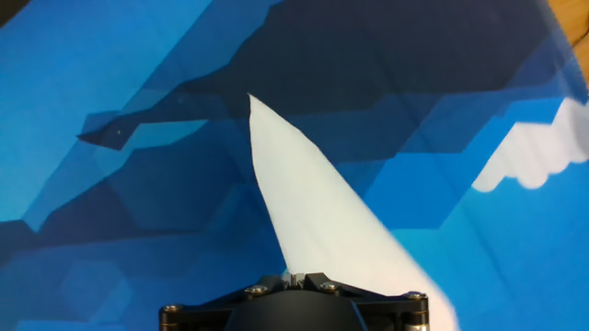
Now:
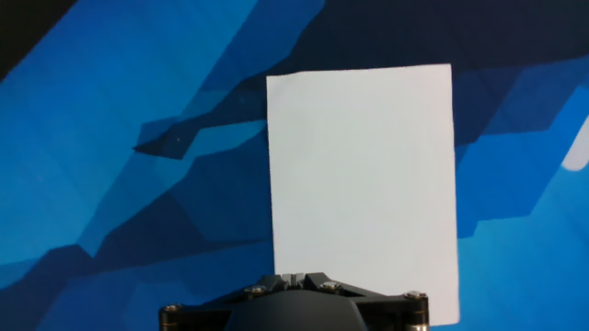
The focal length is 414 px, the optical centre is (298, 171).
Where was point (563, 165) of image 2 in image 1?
[474, 185]
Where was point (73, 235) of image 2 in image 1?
[18, 211]
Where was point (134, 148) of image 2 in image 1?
[78, 136]
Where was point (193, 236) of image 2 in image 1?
[127, 222]
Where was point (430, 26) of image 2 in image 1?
[360, 48]
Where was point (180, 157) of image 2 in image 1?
[119, 148]
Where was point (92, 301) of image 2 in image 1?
[31, 271]
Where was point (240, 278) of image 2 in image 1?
[167, 263]
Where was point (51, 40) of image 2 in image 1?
[10, 32]
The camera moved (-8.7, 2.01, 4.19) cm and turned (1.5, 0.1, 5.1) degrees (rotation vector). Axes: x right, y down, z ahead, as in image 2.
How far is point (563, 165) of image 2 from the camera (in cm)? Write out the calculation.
Same point in image 1: (474, 185)
Lens distortion: small
With the camera's turn undone = (474, 185) rotated by (-1.5, -0.1, -5.1) degrees = (474, 180)
Parallax in x = 474 - 563 = -89 px
Pixels from centre = 474 - 298 = 176 px
Depth = (focal length * move right - pixels from centre * move ahead) / parallax = (414 * (-8.7) - 176 * 4.19) / (-89) = (-3601.8 - 737.44) / (-89) = -4339.24 / (-89) = 48.8 cm
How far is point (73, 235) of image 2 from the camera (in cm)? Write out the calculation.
Same point in image 1: (18, 211)
Lens distortion: small
With the camera's turn undone = (18, 211) rotated by (-1.5, -0.1, -5.1) degrees = (21, 247)
Parallax in x = 21 - 73 = -52 px
Pixels from centre = 21 - 298 = -277 px
Depth = (focal length * move right - pixels from centre * move ahead) / parallax = (414 * (-8.7) - (-277) * 4.19) / (-52) = (-3601.8 - (-1160.63)) / (-52) = -2441.17 / (-52) = 46.9 cm
